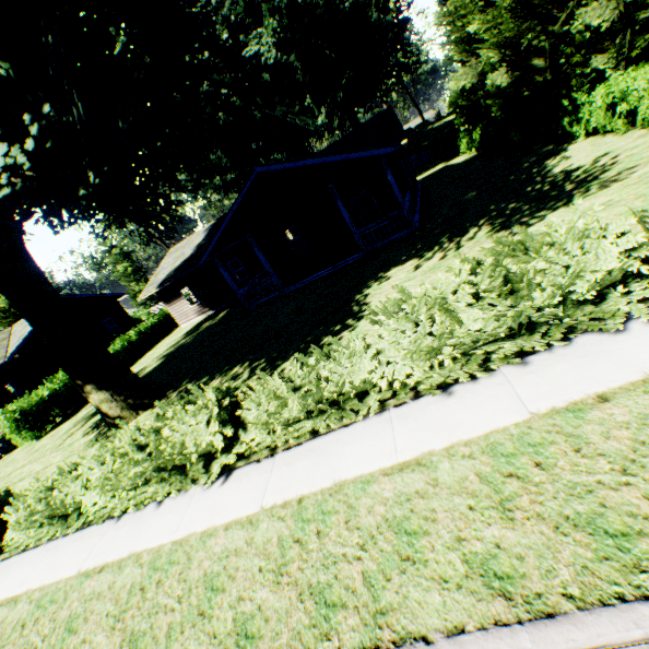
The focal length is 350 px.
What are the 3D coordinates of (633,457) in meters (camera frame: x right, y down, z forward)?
(2.89, 1.24, 3.25)

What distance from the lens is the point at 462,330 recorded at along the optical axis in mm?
4934

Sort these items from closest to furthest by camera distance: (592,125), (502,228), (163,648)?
(163,648)
(502,228)
(592,125)

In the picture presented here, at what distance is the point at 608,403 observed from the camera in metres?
3.83

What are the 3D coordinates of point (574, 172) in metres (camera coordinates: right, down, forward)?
(8.26, -5.04, 11.35)

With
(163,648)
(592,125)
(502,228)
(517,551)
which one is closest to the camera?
(517,551)

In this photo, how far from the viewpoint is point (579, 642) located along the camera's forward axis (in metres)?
2.48

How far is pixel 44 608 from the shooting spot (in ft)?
19.8

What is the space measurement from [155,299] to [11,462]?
2025 inches

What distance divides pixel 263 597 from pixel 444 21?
31924 millimetres

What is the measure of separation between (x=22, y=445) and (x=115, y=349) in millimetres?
7374

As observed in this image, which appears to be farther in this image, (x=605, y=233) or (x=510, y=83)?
(x=510, y=83)

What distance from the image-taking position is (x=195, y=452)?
650cm

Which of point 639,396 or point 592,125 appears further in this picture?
point 592,125

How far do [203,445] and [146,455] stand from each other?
165 centimetres

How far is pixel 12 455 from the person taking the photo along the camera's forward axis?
1951cm

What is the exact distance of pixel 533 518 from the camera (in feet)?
10.7

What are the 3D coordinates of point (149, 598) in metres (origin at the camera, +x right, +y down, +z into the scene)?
(-2.43, 3.80, 4.96)

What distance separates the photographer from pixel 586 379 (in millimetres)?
4245

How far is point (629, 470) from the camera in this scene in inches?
125

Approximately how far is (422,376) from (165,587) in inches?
186

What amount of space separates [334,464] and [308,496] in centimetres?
58

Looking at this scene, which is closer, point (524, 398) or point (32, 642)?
point (524, 398)
